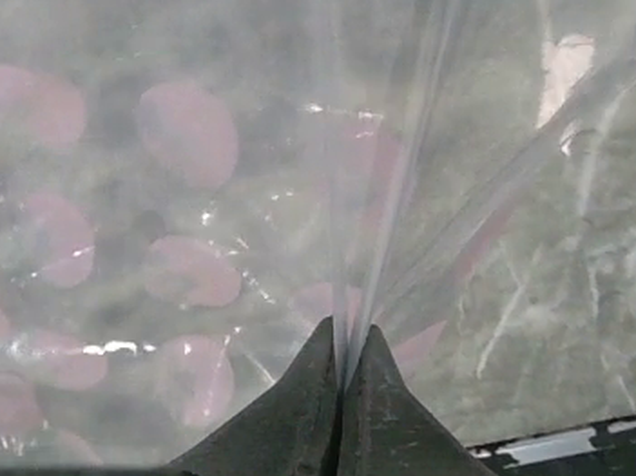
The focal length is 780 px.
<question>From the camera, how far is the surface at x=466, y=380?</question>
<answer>Approximately 258 millimetres.</answer>
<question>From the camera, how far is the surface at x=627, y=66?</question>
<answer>Approximately 204 millimetres.</answer>
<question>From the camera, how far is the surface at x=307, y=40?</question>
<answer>Approximately 208 millimetres.</answer>
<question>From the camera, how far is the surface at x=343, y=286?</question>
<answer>Approximately 243 millimetres.</answer>
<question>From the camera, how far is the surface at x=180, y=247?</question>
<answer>Approximately 240 millimetres.</answer>
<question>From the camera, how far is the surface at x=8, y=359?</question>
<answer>Approximately 264 millimetres.</answer>
